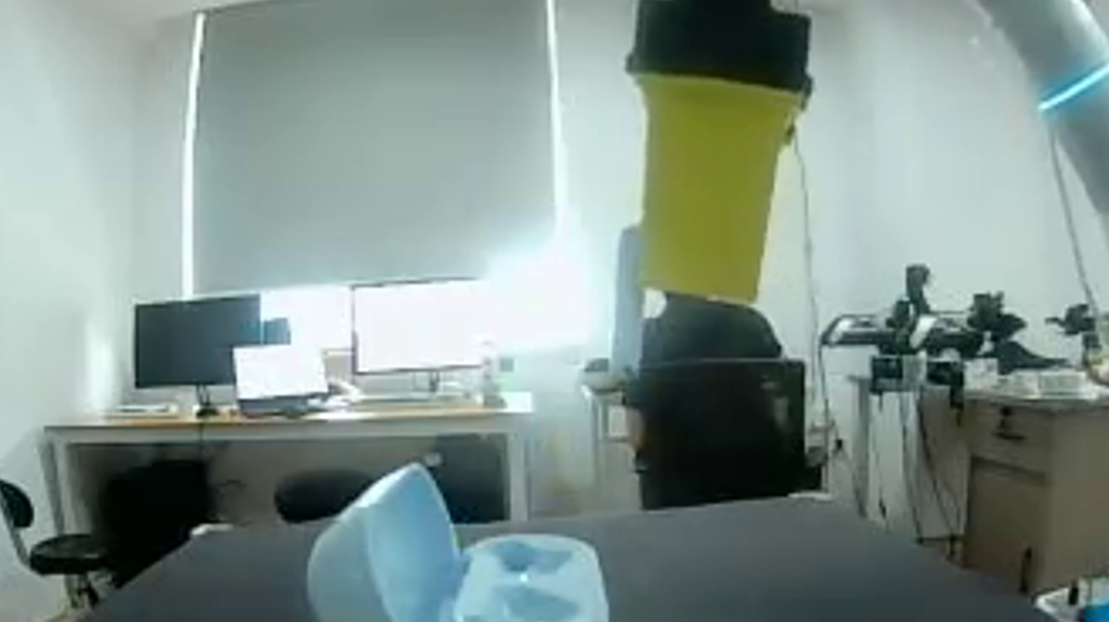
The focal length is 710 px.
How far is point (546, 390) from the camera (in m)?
2.740
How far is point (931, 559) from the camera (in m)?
0.495
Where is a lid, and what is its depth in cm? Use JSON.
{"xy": [390, 556], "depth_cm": 10.7}
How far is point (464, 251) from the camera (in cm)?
273.3
